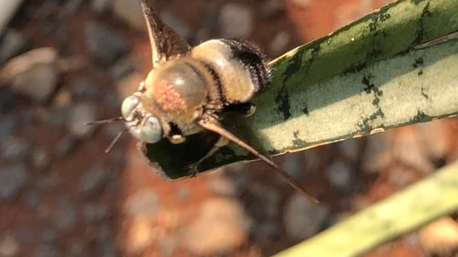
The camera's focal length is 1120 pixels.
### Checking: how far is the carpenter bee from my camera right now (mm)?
184

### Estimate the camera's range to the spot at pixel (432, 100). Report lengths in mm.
180

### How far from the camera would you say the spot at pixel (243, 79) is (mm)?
187

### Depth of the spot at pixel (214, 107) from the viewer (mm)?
187

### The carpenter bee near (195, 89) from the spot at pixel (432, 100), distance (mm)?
38

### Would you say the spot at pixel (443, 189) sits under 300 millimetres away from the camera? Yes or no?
Yes.

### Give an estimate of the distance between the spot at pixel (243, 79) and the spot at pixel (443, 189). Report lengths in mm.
41

